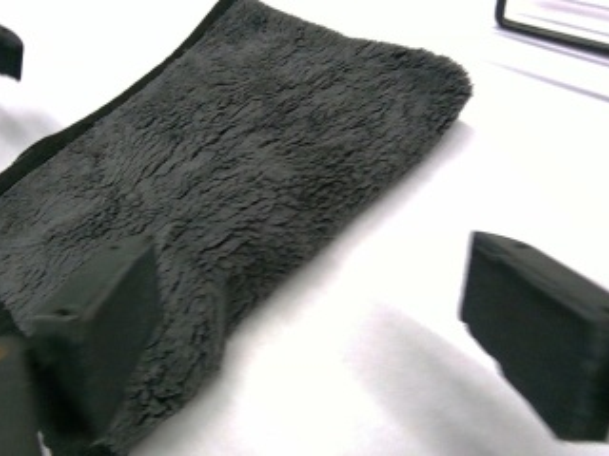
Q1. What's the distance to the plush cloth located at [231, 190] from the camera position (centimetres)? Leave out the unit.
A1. 16.8

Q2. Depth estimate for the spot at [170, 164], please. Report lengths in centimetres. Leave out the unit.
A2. 18.3

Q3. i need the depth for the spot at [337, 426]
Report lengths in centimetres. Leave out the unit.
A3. 12.7

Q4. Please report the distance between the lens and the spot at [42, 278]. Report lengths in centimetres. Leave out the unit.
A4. 16.4

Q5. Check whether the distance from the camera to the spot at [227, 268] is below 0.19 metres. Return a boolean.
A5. true

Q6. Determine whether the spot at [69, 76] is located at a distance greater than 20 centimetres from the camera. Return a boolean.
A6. true

